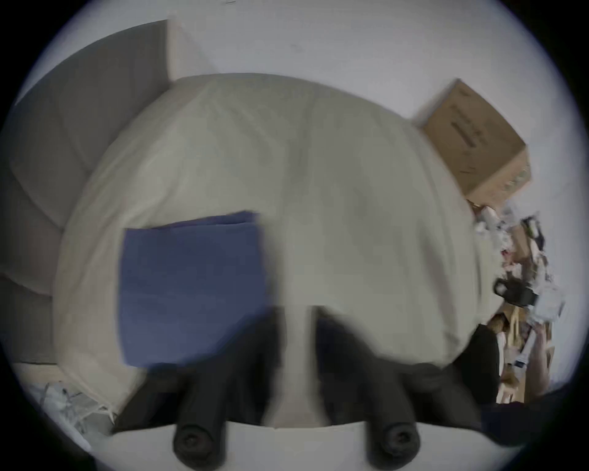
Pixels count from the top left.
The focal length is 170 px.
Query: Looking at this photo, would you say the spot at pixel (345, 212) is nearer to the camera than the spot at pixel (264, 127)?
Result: yes
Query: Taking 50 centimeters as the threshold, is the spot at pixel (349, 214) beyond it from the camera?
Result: no
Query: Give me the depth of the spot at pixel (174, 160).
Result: 28.4 centimeters.
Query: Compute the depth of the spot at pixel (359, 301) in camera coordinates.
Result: Its depth is about 26.6 centimeters.
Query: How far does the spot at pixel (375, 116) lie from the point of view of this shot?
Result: Estimated at 65.4 centimeters.
